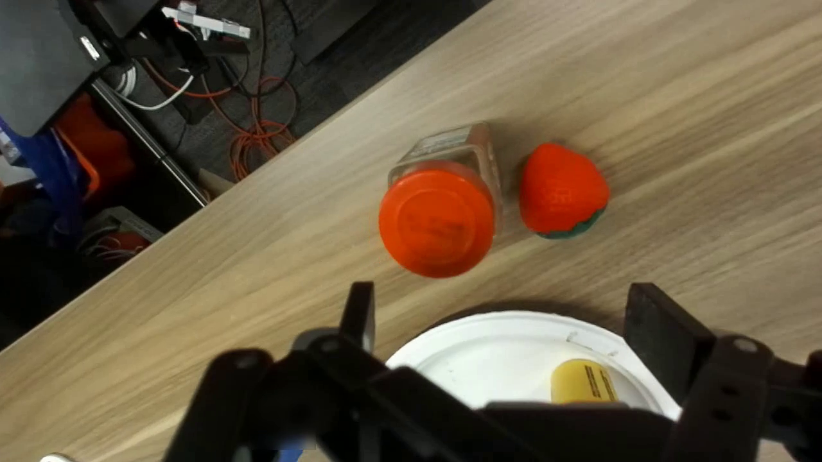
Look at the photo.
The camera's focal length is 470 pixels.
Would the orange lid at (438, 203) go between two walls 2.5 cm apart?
no
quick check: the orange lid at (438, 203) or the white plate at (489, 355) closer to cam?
That would be the orange lid.
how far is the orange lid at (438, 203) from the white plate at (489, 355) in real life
About 175 mm, straight-line.
